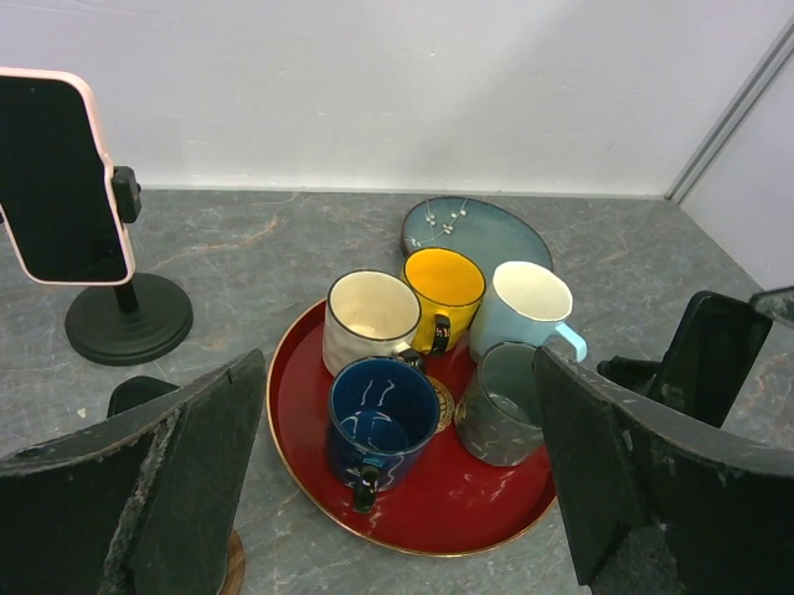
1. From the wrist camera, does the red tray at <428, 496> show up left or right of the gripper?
right
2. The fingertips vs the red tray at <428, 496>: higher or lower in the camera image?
higher
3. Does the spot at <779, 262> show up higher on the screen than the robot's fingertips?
yes
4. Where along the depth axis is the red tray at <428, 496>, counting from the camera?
about 424 mm
